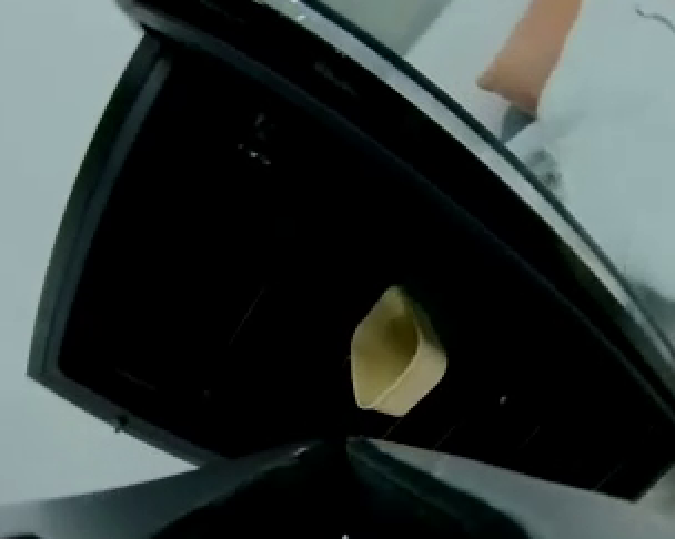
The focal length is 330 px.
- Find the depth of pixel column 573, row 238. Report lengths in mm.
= 204
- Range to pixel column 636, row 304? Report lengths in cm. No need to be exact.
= 23
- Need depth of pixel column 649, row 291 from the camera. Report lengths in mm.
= 241
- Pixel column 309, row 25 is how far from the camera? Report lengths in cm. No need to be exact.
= 15
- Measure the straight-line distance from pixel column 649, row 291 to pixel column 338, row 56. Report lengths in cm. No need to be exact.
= 33
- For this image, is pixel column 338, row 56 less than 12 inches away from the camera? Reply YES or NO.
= YES
